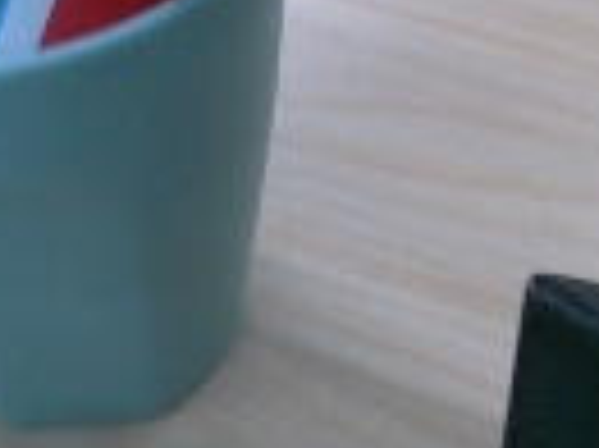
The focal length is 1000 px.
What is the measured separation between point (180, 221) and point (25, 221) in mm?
26

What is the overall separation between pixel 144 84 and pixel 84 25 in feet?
0.05

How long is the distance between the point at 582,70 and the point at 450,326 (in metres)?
0.09

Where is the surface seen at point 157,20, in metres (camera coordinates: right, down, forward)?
(-0.018, -0.025, 0.123)

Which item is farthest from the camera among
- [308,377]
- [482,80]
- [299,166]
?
[482,80]

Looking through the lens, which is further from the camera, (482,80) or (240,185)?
(482,80)

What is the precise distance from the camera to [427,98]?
10.59 inches

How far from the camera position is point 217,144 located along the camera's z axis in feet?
0.49

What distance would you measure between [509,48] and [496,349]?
9.8 centimetres

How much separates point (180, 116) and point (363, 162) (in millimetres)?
119

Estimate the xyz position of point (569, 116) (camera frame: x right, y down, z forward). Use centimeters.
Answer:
(6.3, -2.6, 26.5)

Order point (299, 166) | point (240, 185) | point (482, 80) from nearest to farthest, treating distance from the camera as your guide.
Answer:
point (240, 185)
point (299, 166)
point (482, 80)

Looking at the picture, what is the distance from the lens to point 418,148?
0.26 m

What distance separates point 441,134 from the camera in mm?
259

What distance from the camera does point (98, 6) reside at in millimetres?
132

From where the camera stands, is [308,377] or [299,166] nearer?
[308,377]

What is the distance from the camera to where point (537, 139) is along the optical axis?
25.9cm

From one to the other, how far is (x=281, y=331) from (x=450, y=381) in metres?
0.04

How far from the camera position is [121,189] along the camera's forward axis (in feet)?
0.46

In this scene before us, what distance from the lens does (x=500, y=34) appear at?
28.6 centimetres

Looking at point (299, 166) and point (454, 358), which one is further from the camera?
point (299, 166)

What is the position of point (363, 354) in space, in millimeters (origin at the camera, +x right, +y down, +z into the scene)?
(12, 27, 214)

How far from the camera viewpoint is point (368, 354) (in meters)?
0.21
